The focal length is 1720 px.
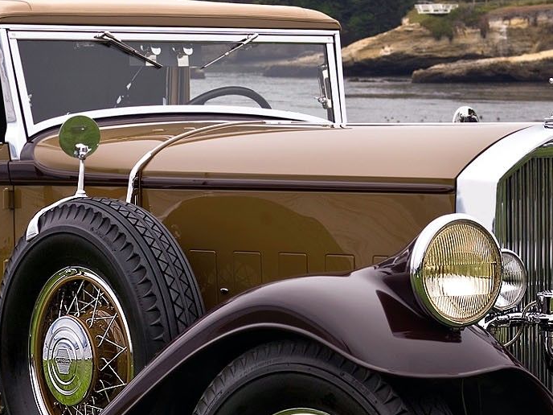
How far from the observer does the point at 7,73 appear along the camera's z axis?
243 inches

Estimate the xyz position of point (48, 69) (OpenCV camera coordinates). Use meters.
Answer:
(-0.83, -0.50, 6.25)

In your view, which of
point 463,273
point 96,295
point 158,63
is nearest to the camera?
point 463,273

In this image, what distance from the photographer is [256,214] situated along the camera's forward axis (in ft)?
17.8

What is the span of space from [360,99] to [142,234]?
68892 mm

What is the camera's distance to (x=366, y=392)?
14.5ft

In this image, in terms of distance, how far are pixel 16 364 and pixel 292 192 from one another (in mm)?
1107

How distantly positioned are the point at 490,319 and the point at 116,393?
128 centimetres

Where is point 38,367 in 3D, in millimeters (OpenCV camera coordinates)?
(-785, 525, 5646)

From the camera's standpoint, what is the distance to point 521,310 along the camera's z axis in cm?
500

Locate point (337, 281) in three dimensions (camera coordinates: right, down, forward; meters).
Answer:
(0.16, 0.20, 4.65)

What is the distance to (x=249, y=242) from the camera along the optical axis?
5.45 meters

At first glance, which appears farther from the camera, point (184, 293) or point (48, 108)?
point (48, 108)

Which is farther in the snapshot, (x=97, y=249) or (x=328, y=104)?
(x=328, y=104)

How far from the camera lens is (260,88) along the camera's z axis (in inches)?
269

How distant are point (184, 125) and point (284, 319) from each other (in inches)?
73.3

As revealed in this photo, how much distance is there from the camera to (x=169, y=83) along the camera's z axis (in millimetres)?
6569

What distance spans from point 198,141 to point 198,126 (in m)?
0.45

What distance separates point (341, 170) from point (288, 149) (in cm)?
32

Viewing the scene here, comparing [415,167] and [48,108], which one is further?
[48,108]

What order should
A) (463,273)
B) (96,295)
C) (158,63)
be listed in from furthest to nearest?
(158,63) > (96,295) > (463,273)

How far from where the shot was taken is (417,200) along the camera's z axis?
16.5 feet

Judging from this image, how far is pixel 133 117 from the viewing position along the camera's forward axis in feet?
20.8
